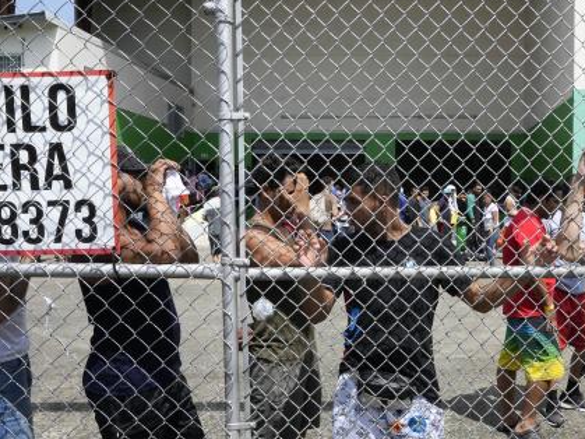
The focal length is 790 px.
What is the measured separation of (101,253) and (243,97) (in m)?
0.75

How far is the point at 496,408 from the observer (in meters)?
5.83

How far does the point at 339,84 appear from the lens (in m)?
21.8

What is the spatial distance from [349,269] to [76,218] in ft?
3.21

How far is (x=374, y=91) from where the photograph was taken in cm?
2365

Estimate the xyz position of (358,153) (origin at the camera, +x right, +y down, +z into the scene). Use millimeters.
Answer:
(307, -305, 3667)

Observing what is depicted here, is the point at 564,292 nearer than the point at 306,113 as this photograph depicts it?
Yes

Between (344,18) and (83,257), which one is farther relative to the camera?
(344,18)

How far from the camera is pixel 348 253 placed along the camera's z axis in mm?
3527

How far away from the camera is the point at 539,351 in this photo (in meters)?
5.11

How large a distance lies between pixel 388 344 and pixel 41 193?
4.88ft

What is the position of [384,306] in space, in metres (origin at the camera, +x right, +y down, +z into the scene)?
(0.40, 0.38, 3.39)

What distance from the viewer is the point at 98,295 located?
3.49 meters

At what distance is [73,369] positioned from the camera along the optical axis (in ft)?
24.8

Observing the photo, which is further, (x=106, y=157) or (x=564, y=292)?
(x=564, y=292)

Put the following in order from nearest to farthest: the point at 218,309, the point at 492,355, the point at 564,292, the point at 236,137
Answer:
1. the point at 236,137
2. the point at 564,292
3. the point at 492,355
4. the point at 218,309

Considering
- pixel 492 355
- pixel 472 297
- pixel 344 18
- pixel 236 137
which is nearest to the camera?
pixel 236 137

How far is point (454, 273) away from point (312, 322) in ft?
3.66

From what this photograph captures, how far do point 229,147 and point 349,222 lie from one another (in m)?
0.92

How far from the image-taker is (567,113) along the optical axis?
1345cm

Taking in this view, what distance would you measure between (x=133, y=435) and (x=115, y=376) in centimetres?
27

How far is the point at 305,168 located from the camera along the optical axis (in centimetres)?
371

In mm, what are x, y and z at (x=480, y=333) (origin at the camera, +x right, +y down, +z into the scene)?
(2097, 1269, 8626)
